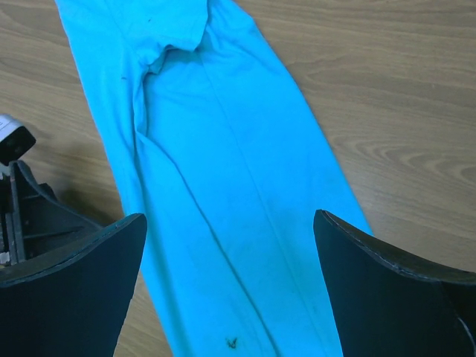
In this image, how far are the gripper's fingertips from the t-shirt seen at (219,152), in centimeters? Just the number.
18.0
